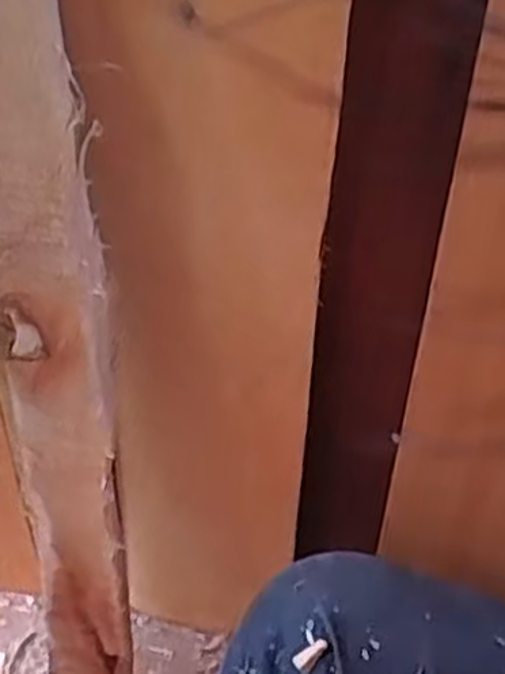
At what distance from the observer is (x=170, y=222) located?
43.5 cm

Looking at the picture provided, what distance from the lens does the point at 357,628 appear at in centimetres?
45.9

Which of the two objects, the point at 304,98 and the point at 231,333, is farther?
the point at 231,333

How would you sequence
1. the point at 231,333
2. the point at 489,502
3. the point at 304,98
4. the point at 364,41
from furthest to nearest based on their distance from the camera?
the point at 489,502 → the point at 231,333 → the point at 364,41 → the point at 304,98

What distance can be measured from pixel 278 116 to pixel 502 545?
0.30 metres

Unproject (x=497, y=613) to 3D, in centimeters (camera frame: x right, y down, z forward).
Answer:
(12.8, 14.4, 48.2)

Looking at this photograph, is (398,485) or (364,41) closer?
(364,41)

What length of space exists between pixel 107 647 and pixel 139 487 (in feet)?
0.32

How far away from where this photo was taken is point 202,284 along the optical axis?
457 millimetres

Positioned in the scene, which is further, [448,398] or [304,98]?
[448,398]

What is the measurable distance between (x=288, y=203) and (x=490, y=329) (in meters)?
0.12

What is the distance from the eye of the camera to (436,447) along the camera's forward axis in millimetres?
506

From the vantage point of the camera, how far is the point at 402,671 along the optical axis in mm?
450

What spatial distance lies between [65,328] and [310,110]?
0.485ft

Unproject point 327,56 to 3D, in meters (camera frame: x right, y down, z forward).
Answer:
(0.029, -0.107, 0.355)

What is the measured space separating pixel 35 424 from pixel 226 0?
22.1 cm

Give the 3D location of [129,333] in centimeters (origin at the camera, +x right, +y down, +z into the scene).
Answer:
(-6.5, -0.2, 49.6)

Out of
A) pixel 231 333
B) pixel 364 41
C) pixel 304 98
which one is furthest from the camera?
pixel 231 333

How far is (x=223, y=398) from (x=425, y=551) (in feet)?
0.51

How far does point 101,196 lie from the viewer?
43.2 centimetres

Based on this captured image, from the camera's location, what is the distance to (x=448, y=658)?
17.92 inches

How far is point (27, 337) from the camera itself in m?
0.43

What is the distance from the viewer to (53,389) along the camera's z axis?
44.7cm
